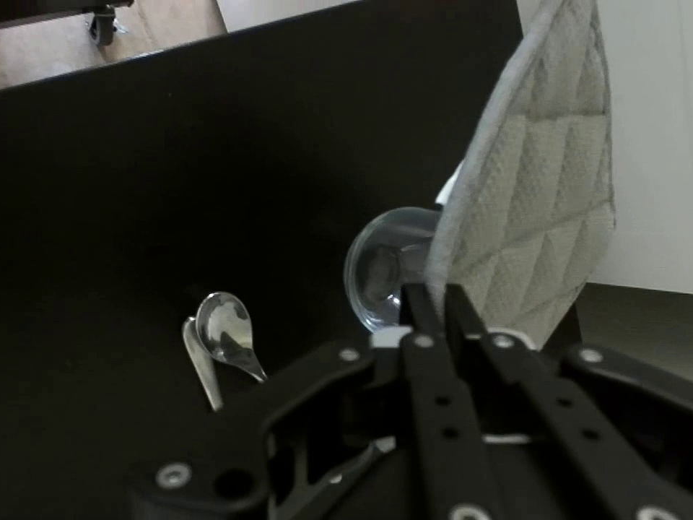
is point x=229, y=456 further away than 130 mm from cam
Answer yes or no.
No
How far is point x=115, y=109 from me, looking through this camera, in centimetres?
27.8 cm
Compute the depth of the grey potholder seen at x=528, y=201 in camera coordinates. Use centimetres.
19.8 cm
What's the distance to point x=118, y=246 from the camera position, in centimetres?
28.2 cm
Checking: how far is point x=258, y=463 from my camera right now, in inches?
3.5 in
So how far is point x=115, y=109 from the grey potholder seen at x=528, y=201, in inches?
8.4 in
